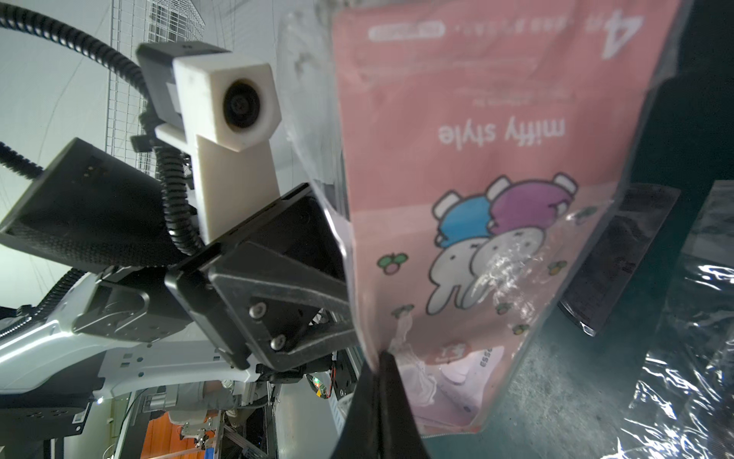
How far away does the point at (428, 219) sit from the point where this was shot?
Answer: about 67 millimetres
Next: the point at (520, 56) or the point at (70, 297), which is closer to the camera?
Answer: the point at (520, 56)
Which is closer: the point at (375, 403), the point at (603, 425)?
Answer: the point at (375, 403)
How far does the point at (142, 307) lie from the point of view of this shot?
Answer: about 178 millimetres
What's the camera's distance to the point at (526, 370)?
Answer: about 207 millimetres
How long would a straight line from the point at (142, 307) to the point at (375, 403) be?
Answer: about 192 millimetres
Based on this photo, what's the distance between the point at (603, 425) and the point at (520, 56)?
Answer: about 223 millimetres
